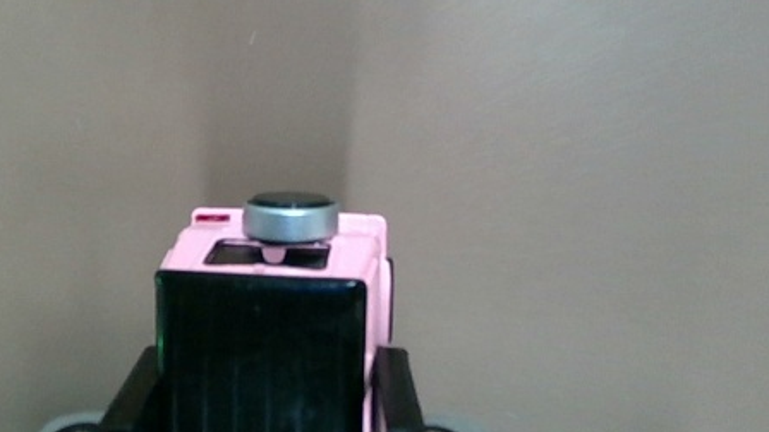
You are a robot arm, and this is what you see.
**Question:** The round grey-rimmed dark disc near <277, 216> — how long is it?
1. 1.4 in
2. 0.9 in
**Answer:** 2

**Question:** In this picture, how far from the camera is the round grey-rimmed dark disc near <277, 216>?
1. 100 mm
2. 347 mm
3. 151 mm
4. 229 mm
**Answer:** 3

